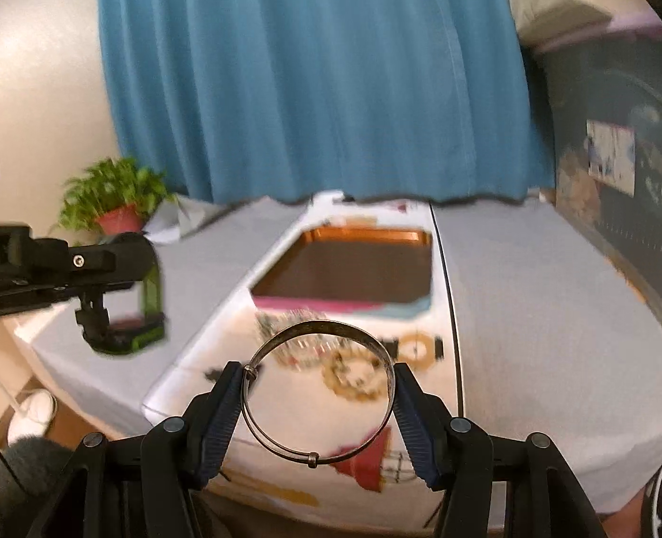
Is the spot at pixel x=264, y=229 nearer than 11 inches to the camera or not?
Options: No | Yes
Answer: No
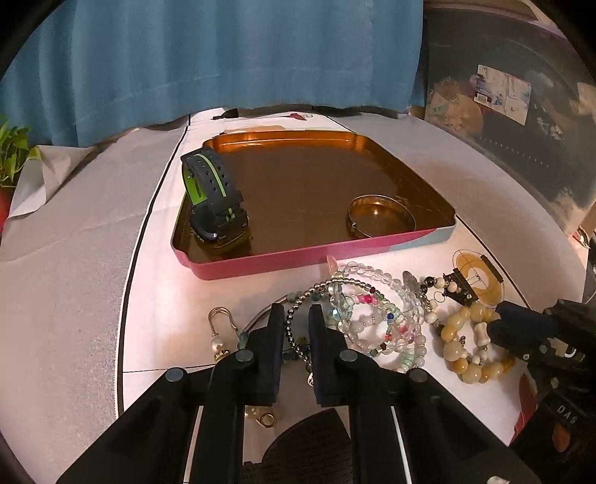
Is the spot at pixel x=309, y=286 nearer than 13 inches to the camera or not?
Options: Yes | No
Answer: Yes
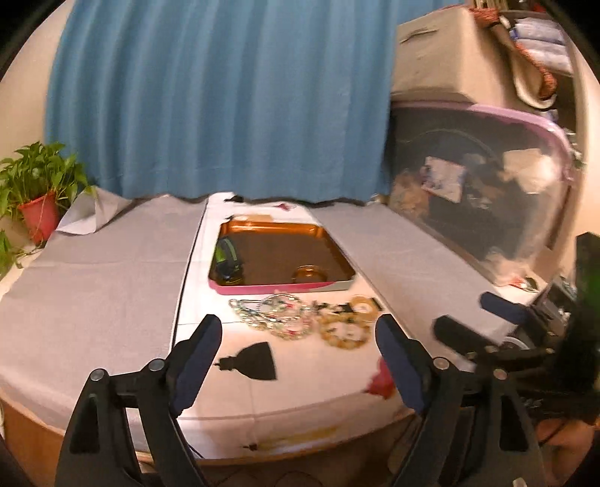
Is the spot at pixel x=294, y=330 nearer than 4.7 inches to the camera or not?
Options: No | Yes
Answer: No
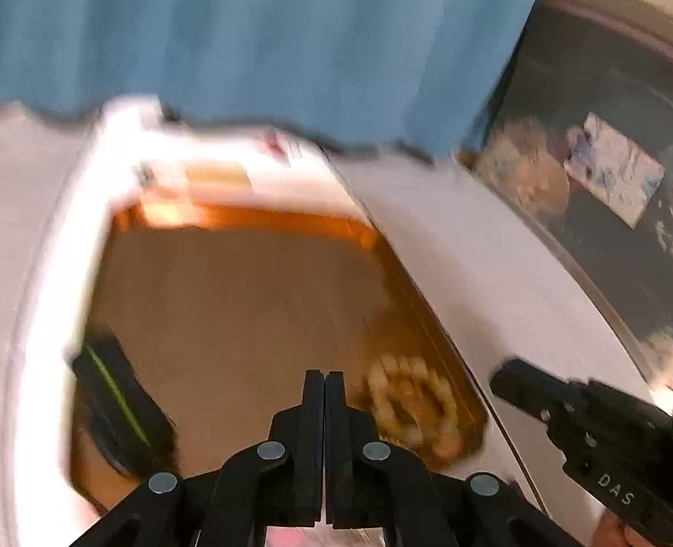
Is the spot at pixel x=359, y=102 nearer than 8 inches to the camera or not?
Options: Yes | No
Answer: No
